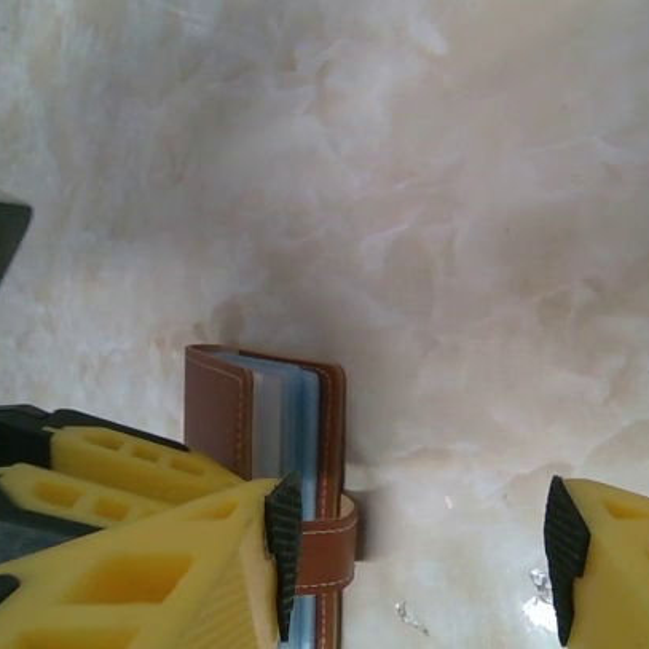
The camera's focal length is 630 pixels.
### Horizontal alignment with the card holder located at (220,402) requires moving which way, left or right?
To bring the tool in line with the card holder located at (220,402), nudge it left.

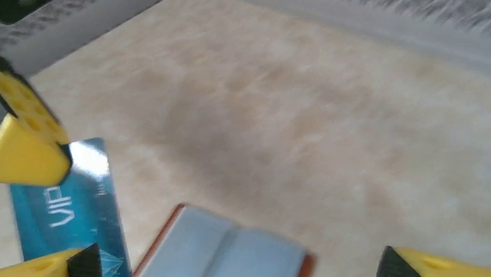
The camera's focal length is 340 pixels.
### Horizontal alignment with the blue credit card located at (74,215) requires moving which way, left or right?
To bring the tool in line with the blue credit card located at (74,215), nudge it left.

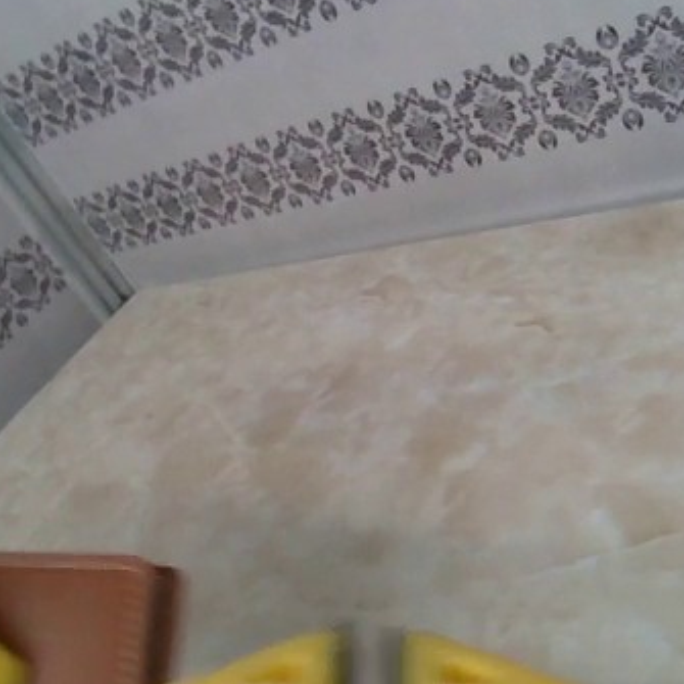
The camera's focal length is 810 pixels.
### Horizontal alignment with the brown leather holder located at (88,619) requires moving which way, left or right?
To bring the tool in line with the brown leather holder located at (88,619), nudge it left.

